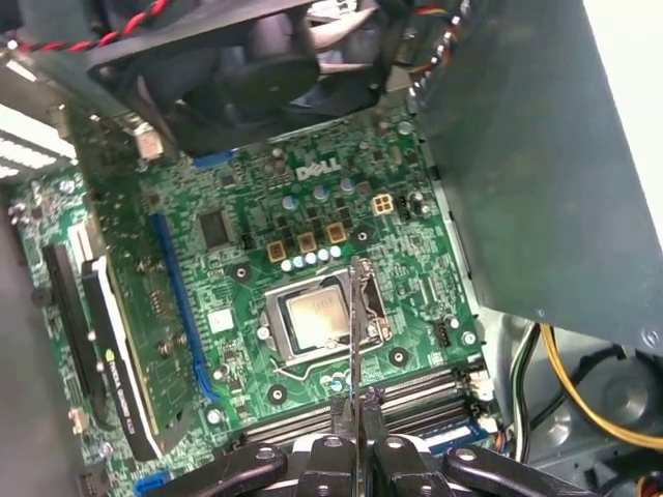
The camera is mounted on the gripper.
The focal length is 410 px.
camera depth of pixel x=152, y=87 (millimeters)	139
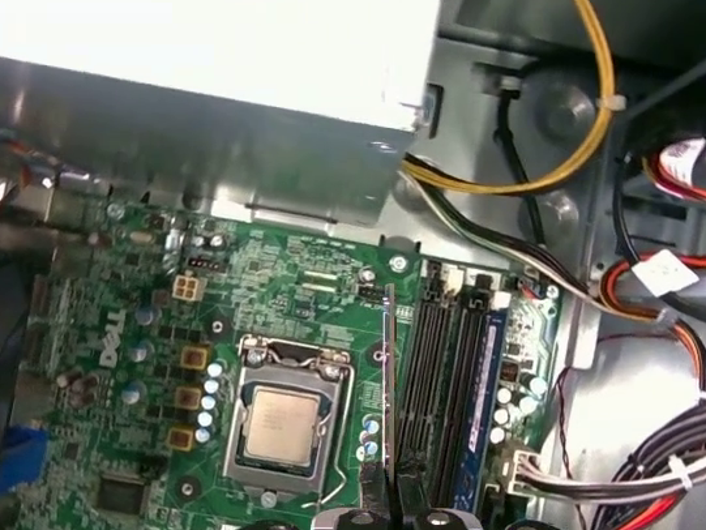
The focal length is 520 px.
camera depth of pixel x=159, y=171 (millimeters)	202
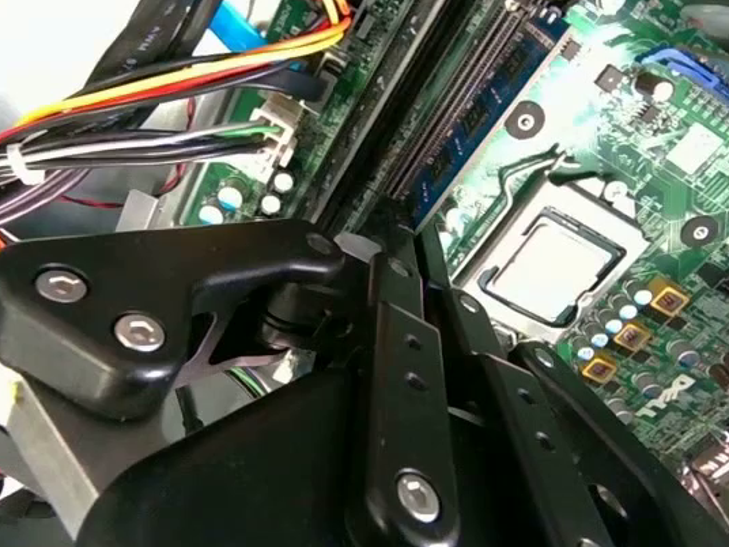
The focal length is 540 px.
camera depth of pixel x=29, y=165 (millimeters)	117
